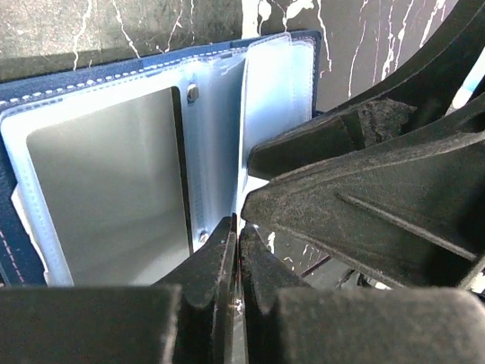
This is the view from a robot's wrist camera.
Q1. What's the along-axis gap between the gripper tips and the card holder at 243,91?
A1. In the gripper's forward direction, the gap from the tips to the card holder at 243,91 measures 4 centimetres.

